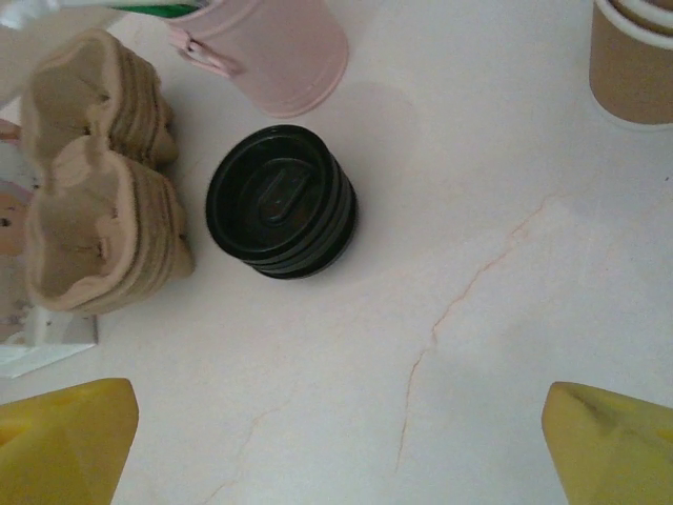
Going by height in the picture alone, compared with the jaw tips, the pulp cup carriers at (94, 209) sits higher.
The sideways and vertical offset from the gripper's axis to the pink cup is 3.6 centimeters to the left and 6.8 centimeters up.
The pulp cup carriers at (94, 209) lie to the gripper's left.
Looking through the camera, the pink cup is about 27.1 centimeters away.
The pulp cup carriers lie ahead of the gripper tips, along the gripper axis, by 23.0 centimeters.
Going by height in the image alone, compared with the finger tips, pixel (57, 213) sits higher.
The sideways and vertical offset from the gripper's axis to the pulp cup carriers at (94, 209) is 19.1 centimeters to the left and 4.2 centimeters down.
